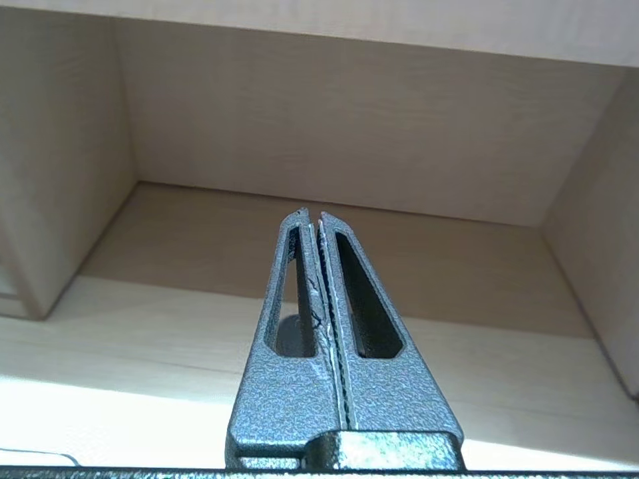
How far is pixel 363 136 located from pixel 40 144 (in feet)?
2.39

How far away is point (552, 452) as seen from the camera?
773 mm

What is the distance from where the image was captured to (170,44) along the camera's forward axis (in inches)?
38.72

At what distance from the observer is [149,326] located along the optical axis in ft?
2.83

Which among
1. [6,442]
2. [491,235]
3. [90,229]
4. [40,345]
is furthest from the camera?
[491,235]

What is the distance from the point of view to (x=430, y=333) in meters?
0.94

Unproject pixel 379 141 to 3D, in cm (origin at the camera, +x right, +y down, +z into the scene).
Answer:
(15.1, -25.2, 111.7)

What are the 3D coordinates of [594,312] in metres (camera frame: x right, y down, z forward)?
(0.603, 0.161, 0.993)

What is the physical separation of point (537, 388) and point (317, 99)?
0.79 meters

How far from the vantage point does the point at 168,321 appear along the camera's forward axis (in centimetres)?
87.6

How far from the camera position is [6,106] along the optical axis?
0.65 meters

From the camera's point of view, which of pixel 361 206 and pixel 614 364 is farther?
pixel 361 206

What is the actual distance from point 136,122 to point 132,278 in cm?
44.2

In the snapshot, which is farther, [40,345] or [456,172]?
[456,172]

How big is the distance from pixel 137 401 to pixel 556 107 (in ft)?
3.61

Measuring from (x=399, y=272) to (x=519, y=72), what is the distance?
0.52 m

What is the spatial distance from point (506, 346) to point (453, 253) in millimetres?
284

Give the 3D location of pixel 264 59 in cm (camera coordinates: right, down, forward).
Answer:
(-13.1, -42.3, 99.8)

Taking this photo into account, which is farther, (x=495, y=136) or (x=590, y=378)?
(x=495, y=136)

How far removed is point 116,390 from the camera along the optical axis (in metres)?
0.75

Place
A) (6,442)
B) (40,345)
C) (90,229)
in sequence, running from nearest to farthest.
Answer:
(6,442) < (40,345) < (90,229)

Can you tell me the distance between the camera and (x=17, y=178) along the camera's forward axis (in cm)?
69.8

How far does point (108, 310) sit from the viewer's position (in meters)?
0.88
